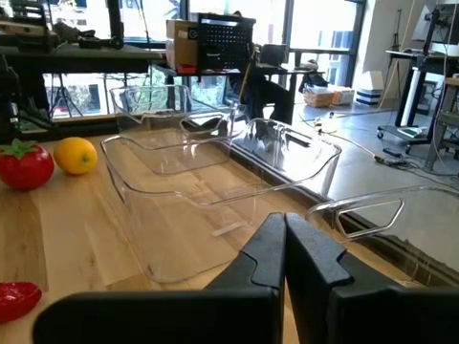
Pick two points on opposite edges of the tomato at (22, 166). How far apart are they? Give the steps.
Actual size ≈ 6.9 cm
Edges: (19, 189), (27, 141)
Size in pixels = sqrt((27 - 19)^2 + (189 - 141)^2) = 49 px
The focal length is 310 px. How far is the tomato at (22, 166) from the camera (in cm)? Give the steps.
Distance from the camera = focal length * actual size / size in pixels = 310 * 6.9 / 49 = 43.7 cm
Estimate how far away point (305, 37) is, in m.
5.013
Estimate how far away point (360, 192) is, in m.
2.551
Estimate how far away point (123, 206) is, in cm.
42.3
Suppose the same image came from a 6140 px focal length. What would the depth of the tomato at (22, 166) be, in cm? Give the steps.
Distance from the camera = focal length * actual size / size in pixels = 6140 * 6.9 / 49 = 864.6 cm
